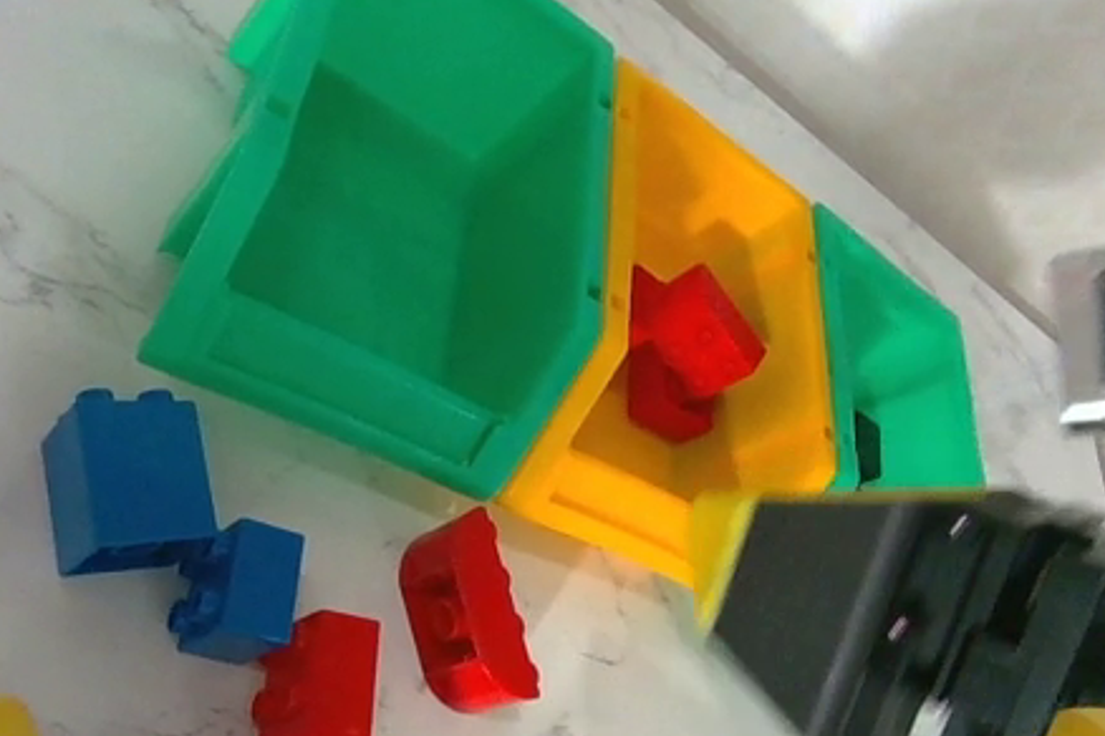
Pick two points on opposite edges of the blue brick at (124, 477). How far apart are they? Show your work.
Actual size ~ 4.0 cm
Edges: (49, 488), (204, 466)
Size in the image = sqrt((204 - 49)**2 + (488 - 466)**2) = 157 px
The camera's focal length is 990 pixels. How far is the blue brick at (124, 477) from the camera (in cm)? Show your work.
Depth = focal length * actual size / size in the image = 990 * 4.0 / 157 = 25.2 cm
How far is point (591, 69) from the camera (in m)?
0.369
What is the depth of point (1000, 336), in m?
0.761
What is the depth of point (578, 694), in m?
0.362
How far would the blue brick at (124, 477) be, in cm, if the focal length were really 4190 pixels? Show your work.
Depth = focal length * actual size / size in the image = 4190 * 4.0 / 157 = 106.8 cm
